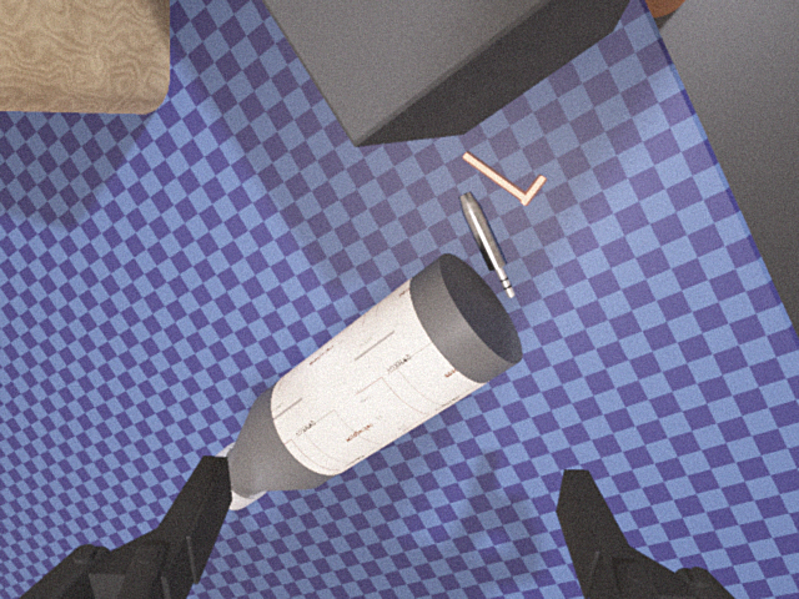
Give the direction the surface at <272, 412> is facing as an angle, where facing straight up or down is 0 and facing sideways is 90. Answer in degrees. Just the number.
43
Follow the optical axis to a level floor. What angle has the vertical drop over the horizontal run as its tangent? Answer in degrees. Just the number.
66
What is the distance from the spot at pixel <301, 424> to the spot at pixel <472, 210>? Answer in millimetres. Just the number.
111
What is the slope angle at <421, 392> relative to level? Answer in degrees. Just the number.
22
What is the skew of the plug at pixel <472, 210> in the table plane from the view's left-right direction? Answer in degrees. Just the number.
63
